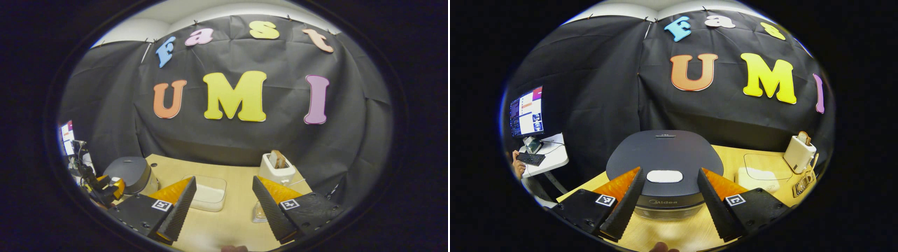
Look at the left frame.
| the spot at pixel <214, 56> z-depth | 53.0 cm |
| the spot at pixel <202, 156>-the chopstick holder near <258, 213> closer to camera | The chopstick holder near <258, 213> |
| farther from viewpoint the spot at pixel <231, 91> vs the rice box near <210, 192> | The spot at pixel <231, 91> |
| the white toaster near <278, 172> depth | 41.2 cm |
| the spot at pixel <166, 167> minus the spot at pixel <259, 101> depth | 14.7 cm |
